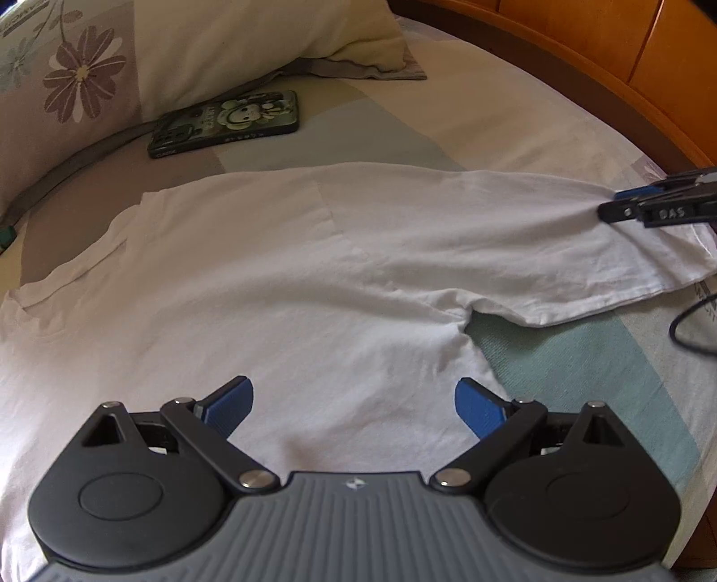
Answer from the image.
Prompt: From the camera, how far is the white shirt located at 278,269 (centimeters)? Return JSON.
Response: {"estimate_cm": 20.5}

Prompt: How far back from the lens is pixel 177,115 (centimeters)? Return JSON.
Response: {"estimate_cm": 28.8}

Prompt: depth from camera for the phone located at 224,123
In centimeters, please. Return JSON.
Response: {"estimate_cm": 28.0}

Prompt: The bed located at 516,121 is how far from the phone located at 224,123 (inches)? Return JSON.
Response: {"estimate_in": 12.2}

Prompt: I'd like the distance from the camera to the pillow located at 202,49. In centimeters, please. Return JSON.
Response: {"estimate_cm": 24.1}

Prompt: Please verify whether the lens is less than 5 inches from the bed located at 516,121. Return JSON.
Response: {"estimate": false}

